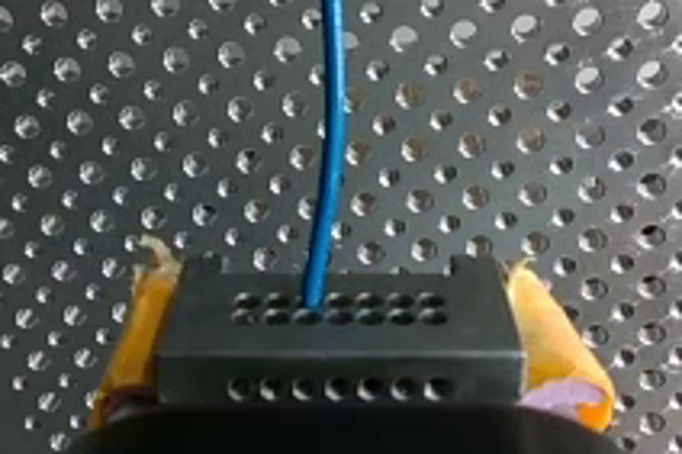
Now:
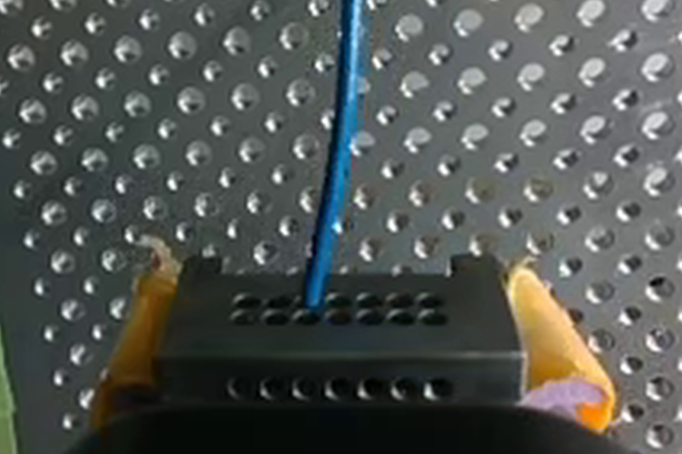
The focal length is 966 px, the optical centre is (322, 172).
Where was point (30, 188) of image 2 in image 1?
out of view
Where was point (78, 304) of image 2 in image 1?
[7, 222]
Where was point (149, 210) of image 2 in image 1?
[74, 125]
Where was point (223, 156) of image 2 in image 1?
[145, 66]
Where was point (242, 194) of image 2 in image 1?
[169, 106]
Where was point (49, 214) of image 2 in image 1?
out of view
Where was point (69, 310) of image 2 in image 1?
out of view
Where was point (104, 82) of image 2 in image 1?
out of view
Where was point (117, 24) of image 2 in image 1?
out of view
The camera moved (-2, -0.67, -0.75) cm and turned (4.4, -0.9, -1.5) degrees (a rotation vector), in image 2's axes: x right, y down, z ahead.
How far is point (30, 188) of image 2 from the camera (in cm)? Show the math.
In image 1: out of view, so can't triangulate
Estimated depth ≈ 36.6 cm
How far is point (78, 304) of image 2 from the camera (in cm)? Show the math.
In image 1: (7, 222)
Lens distortion: small
With the camera's turn undone = (7, 222) rotated by (-4.4, 0.9, 1.5) degrees = (20, 288)
Shift in x = 20 - 78 = -58 px
Pixels from centre = 20 - 322 = -302 px
Depth = (focal length × move right - pixels from centre × move ahead) / shift = (966 × (-2) - (-302) × (-0.75)) / (-58) = (-1932 - 226.5) / (-58) = -2158.5 / (-58) = 37.2 cm
